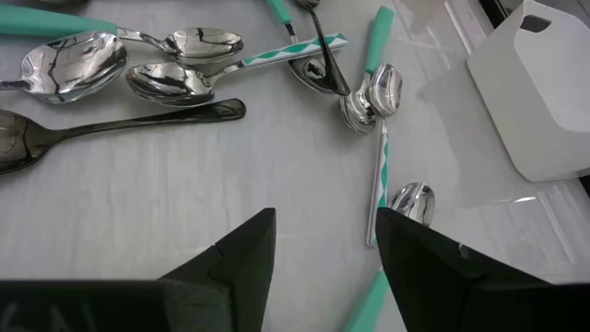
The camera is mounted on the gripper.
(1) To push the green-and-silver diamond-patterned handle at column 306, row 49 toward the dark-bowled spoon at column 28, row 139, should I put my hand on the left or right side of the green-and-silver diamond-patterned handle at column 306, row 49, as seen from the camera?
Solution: right
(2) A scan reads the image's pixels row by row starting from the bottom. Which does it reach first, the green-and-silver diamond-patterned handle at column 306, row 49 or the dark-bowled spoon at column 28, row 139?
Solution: the dark-bowled spoon
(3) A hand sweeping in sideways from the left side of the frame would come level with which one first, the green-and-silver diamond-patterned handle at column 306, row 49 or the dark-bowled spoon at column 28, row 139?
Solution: the dark-bowled spoon
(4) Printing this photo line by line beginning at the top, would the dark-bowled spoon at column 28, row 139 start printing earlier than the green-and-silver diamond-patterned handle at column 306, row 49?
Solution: no
